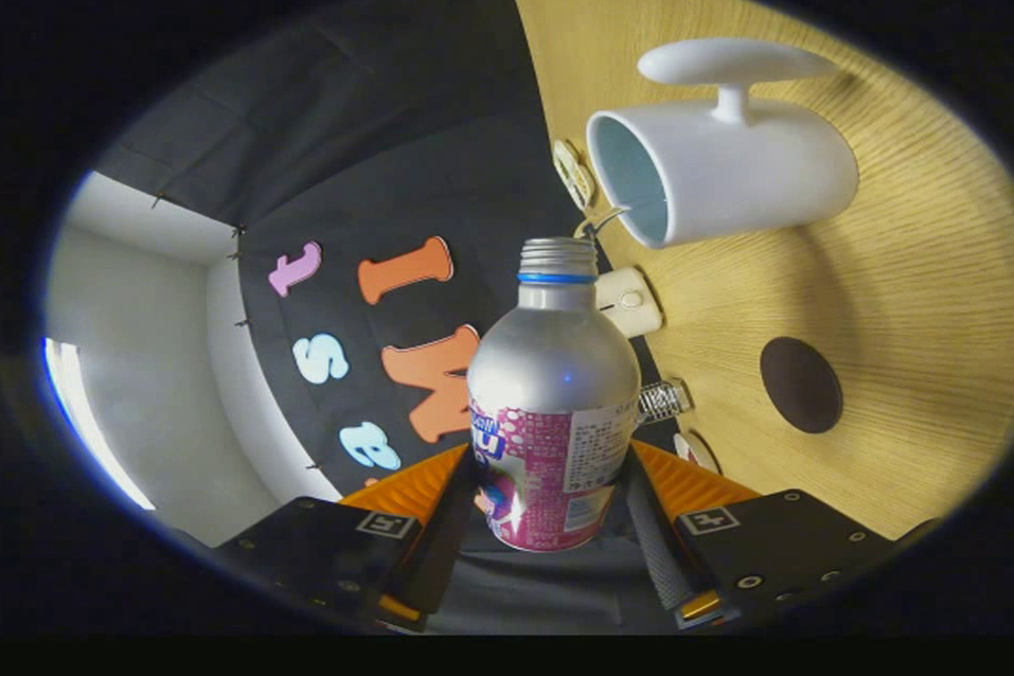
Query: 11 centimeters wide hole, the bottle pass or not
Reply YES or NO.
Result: YES.
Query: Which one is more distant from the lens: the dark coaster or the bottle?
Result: The dark coaster is deeper.
